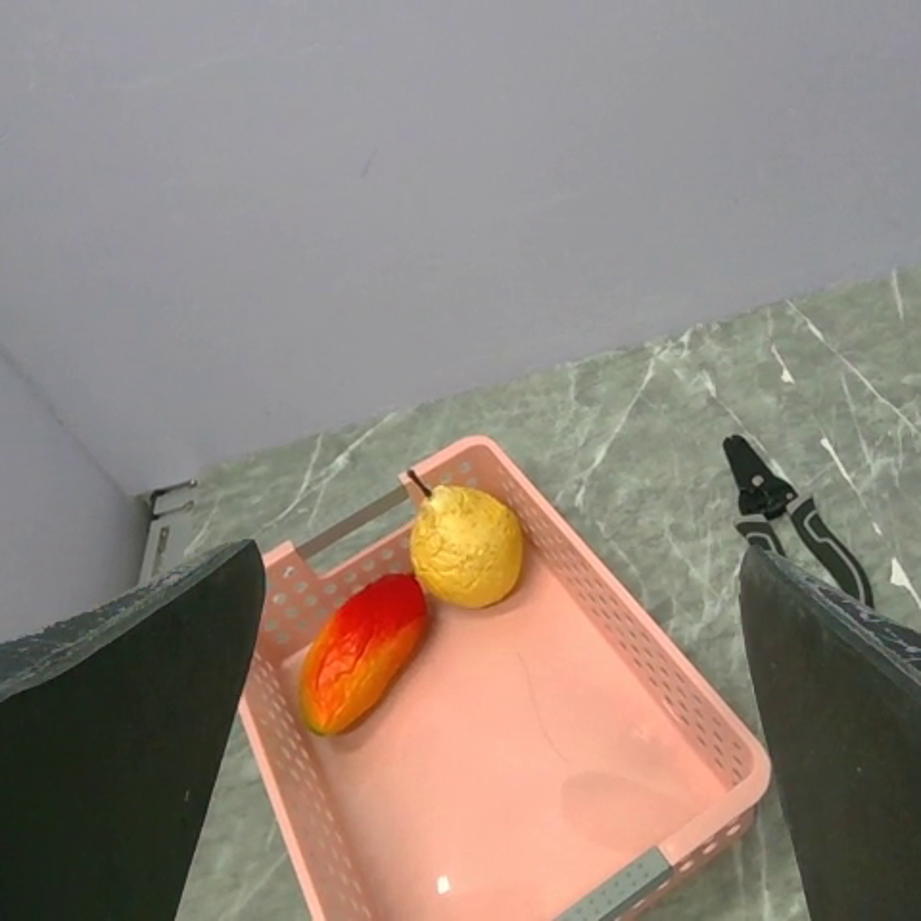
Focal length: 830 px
Set the gripper width for the yellow pear located at (x=467, y=547): how wide is it?
A: 1.2 inches
B: 1.9 inches
C: 2.9 inches
D: 4.6 inches
C: 2.9 inches
What width must the gripper clear to close on the red-orange fruit located at (x=365, y=653)?
A: 0.6 inches
B: 2.2 inches
C: 1.2 inches
D: 0.3 inches
B: 2.2 inches
Do you think the yellow pear located at (x=467, y=547) or the pink basket located at (x=682, y=701) is closer to the camera?
A: the pink basket
B: the yellow pear
A: the pink basket
Please compute the straight-line distance between the red-orange fruit located at (x=365, y=653) and the pink basket located at (x=682, y=701).
A: 4.5 inches
B: 7.5 inches
B: 7.5 inches
Work out how far the red-orange fruit located at (x=365, y=653) is from the camera's viewpoint.
A: 19.8 inches
B: 39.7 inches
C: 9.8 inches
D: 79.9 inches
A: 19.8 inches
